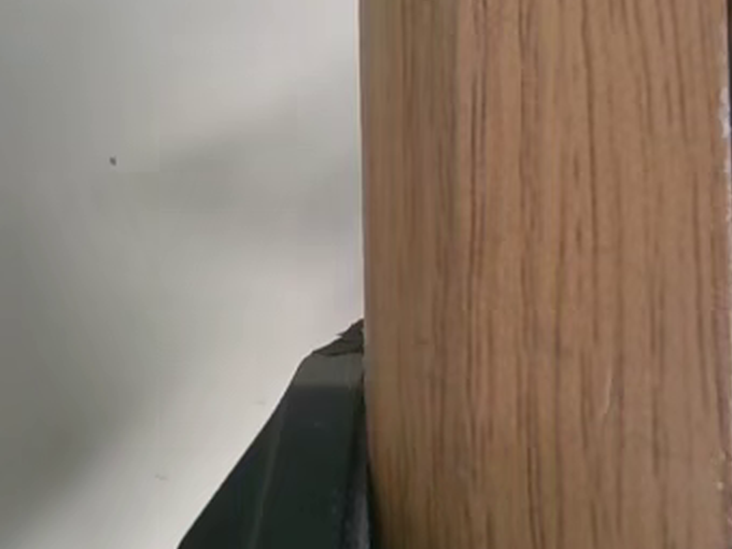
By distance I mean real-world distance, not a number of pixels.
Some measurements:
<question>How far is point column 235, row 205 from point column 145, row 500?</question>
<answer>Around 0.109 m.</answer>
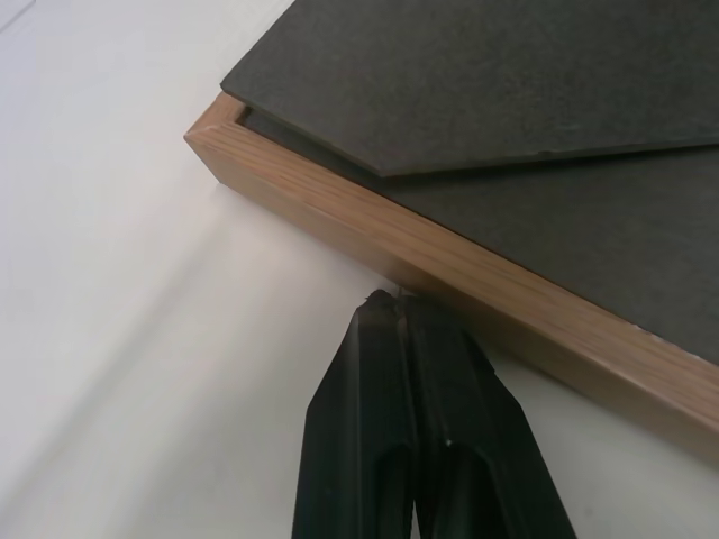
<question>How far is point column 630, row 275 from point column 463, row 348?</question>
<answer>Around 0.032 m.</answer>
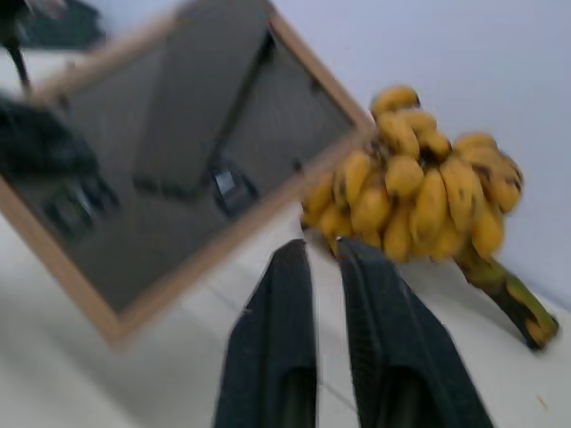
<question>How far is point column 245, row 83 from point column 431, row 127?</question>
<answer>Around 0.417 m.</answer>
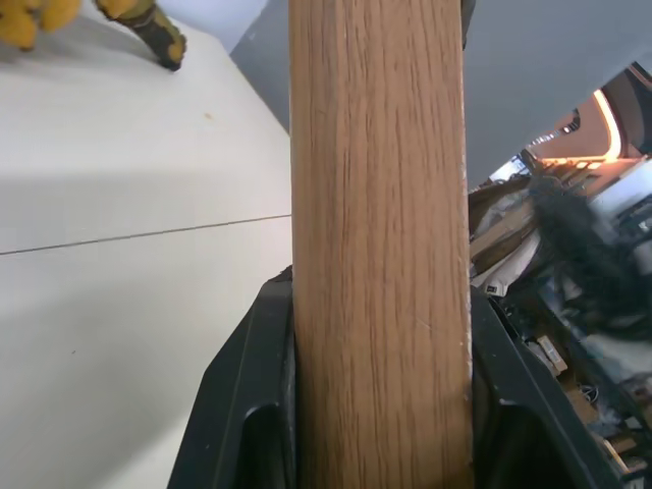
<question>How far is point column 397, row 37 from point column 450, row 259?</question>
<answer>Around 0.040 m.</answer>
